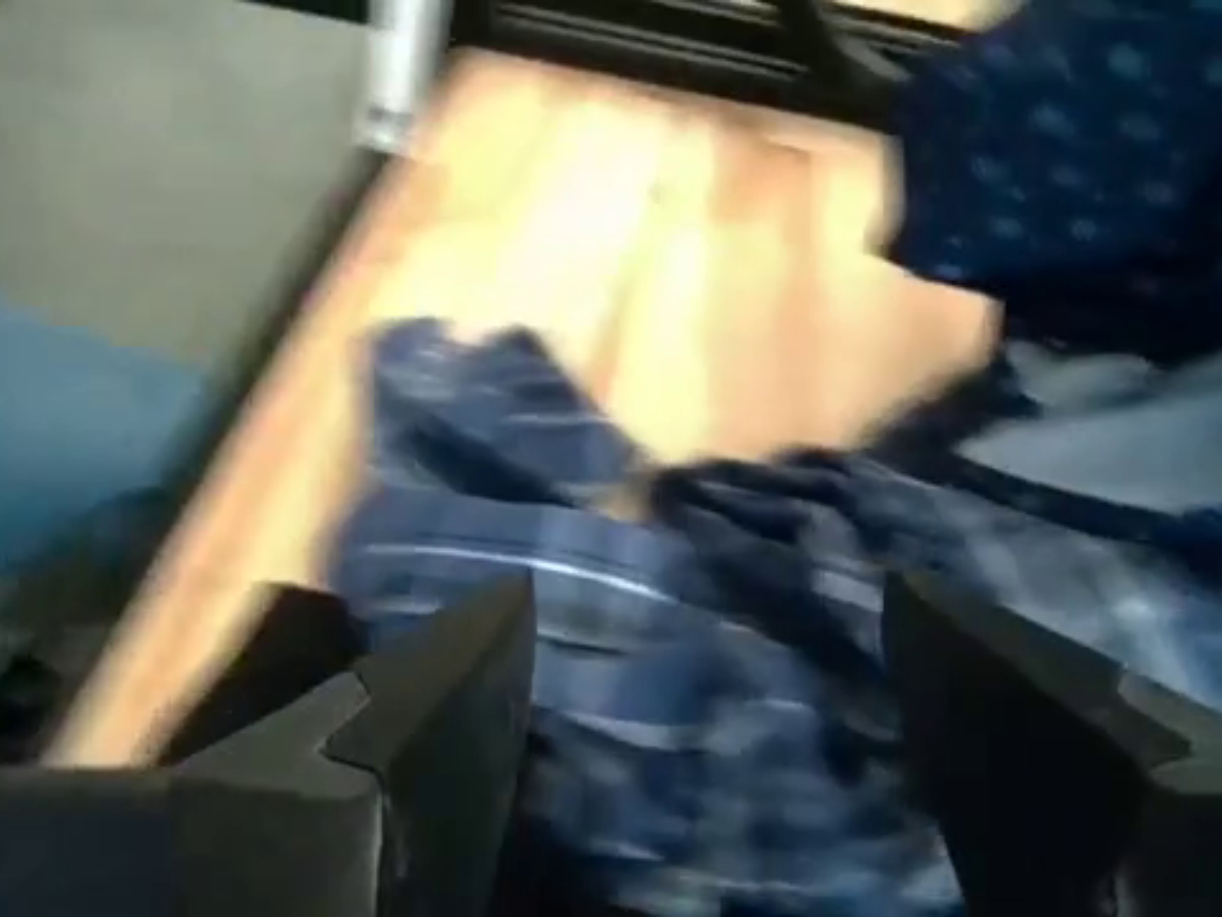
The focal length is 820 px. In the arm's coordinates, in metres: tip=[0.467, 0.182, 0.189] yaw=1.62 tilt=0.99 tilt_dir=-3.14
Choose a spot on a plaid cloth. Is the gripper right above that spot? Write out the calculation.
Plaid cloth: pixel (716, 788)
Going straight down, the gripper lands at: (649, 781)
Error right in the picture ~ 0.015 m
Error up in the picture ~ -0.002 m
Picture right, in the arm's axes = (cos(yaw), sin(yaw)) = (cos(1.62), sin(1.62)) = (-0.049, 0.999)
Picture up, in the arm's axes = (-sin(yaw), cos(yaw)) = (-0.999, -0.049)
Move = error right * picture right + error up * picture up = 0.015 * (-0.049, 0.999) + (-0.002) * (-0.999, -0.049) = (0.001, 0.015) m
Target = tip + move = (0.467, 0.182) + (0.001, 0.015) = (0.468, 0.197) m
Distance to move = sqrt(0.001**2 + 0.015**2) = 0.015 m
Lined up (within 0.02 m)? 0.015 < 0.02, so yes
